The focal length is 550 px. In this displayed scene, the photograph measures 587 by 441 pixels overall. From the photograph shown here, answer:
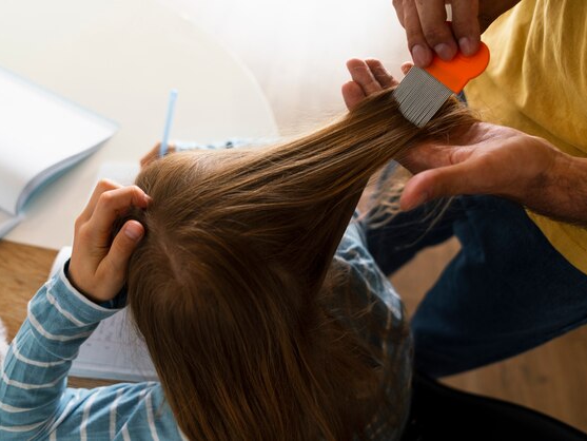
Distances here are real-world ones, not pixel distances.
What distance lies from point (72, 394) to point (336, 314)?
336 millimetres

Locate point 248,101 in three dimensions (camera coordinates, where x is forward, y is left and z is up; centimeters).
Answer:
(93, 8, 20)

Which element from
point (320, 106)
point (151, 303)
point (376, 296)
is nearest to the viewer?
point (151, 303)

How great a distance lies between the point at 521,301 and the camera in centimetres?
85

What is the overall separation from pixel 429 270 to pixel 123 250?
1.16 metres

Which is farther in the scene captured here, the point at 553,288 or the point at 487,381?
the point at 487,381

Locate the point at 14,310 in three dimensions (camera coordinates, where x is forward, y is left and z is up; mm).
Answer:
(724, 369, -119)

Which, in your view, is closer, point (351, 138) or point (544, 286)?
point (351, 138)

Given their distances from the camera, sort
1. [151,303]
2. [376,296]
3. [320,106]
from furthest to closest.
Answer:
1. [320,106]
2. [376,296]
3. [151,303]

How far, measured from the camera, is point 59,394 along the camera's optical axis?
25.3 inches

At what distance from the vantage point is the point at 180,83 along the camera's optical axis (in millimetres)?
933

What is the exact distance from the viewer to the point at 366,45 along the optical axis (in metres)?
1.85

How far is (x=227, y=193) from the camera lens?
1.82 feet

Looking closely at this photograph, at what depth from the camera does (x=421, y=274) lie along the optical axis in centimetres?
157

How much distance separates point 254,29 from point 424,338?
126 centimetres

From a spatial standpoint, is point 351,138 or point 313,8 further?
point 313,8

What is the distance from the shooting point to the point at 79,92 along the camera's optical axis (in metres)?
0.92

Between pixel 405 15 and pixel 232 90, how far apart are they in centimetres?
35

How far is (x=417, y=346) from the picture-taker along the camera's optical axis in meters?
1.13

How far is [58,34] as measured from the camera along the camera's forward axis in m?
0.97

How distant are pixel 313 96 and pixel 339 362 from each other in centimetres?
129

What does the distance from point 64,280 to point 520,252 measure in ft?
1.99

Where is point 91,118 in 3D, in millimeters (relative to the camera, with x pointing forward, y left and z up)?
(894, 330, 166)
